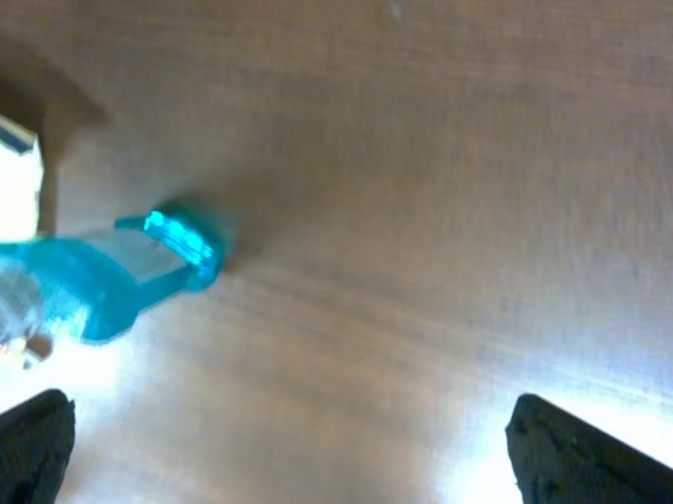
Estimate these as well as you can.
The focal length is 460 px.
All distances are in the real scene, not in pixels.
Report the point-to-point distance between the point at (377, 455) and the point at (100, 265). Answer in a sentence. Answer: It comes to 8.9 in.
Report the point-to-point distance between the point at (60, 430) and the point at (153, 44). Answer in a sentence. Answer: It comes to 11.2 in.
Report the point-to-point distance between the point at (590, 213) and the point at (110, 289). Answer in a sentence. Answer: It comes to 10.2 in.
